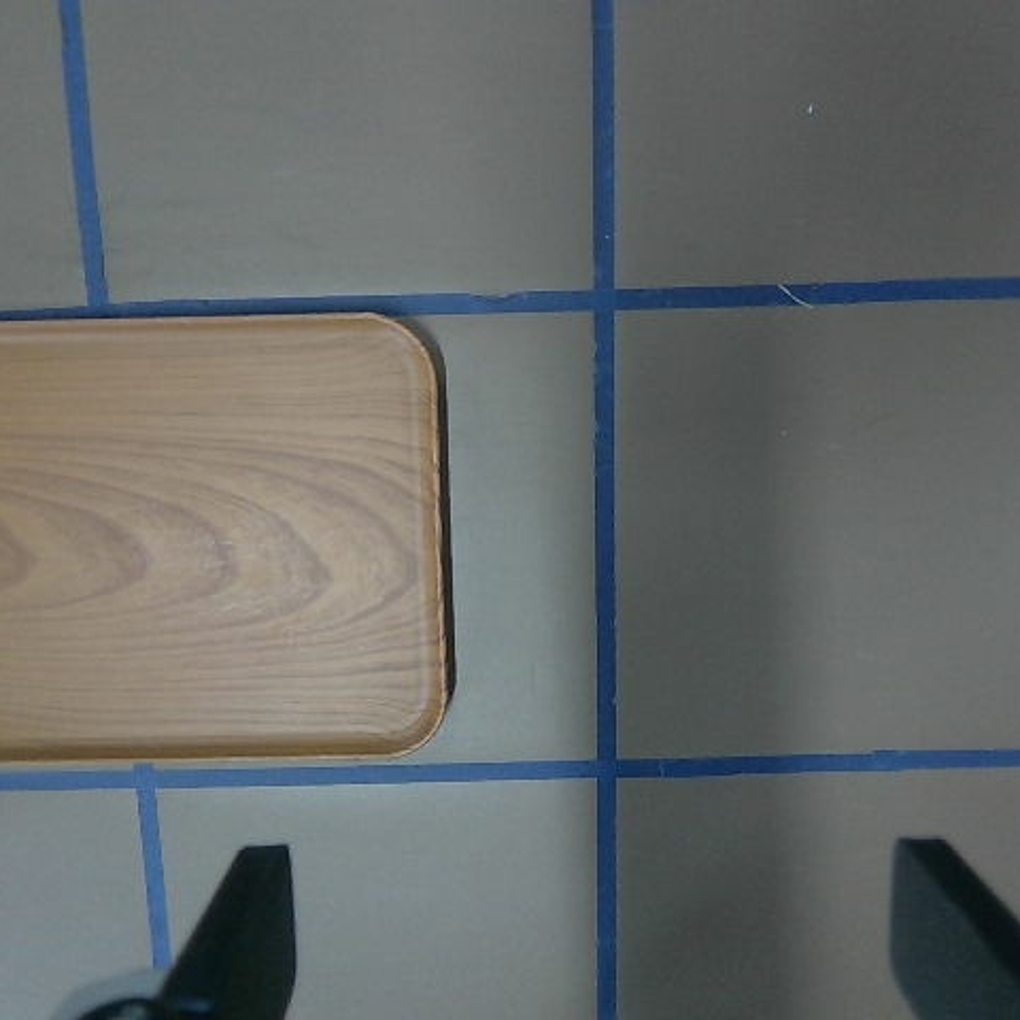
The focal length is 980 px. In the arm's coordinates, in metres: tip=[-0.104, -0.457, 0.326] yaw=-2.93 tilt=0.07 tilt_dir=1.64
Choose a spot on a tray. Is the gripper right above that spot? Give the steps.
Tray: pixel (132, 532)
Spot straight below the gripper: (541, 510)
Gap right in the picture ≈ -0.205 m
Gap up in the picture ≈ -0.009 m
Picture right, in the arm's axes = (cos(yaw), sin(yaw)) = (cos(-2.93), sin(-2.93)) = (-0.978, -0.210)
Picture up, in the arm's axes = (-sin(yaw), cos(yaw)) = (0.210, -0.978)
Move = gap right × picture right + gap up × picture up = -0.205 × (-0.978, -0.210) + (-0.009) × (0.210, -0.978) = (0.199, 0.052) m
New position = tip + move = (-0.104, -0.457) + (0.199, 0.052) = (0.095, -0.405) m
Distance to move = √(0.199² + 0.052²) = 0.206 m
Lined up (within 0.02 m)? 0.206 ≥ 0.02, so no
